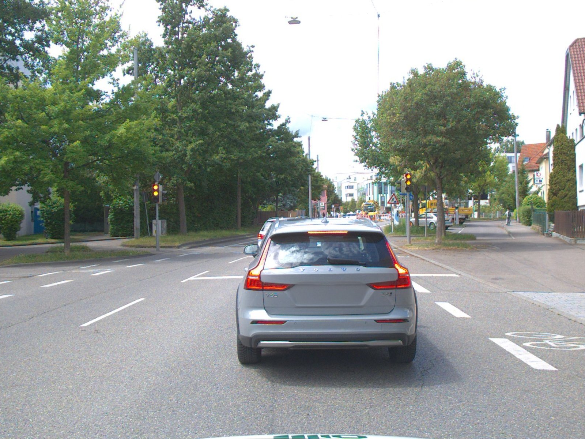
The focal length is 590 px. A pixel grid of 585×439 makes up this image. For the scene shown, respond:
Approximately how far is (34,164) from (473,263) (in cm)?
1614

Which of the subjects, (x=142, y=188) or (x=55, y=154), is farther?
(x=142, y=188)

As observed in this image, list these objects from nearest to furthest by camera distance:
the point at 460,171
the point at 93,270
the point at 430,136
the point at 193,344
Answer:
the point at 193,344 < the point at 93,270 < the point at 430,136 < the point at 460,171

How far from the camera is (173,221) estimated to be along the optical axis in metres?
47.6

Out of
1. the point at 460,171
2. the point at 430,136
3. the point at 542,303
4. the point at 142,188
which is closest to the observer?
the point at 542,303

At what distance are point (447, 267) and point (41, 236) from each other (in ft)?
105

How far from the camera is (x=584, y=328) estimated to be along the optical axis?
27.4 feet

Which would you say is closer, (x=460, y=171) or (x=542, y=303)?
(x=542, y=303)

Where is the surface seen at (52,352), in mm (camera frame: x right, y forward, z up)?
(-2895, 7108, -1532)

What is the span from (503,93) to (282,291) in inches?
809

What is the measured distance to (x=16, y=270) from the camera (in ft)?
65.7

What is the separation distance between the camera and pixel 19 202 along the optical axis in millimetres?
40339

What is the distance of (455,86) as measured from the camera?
2237cm

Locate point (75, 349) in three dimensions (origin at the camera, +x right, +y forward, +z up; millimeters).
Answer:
(-2669, 7267, -1526)

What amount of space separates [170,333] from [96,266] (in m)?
14.6

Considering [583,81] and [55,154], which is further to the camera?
[583,81]

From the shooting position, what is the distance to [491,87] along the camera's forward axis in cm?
2287

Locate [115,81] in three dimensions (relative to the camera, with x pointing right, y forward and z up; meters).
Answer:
(-7.52, 25.05, 5.60)

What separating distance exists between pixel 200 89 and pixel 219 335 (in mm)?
31756

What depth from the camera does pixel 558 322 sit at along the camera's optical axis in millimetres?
8706

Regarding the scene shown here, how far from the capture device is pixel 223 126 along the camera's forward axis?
34376mm

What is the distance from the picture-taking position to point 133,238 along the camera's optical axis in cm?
3614

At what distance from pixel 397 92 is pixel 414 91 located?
2.07 m
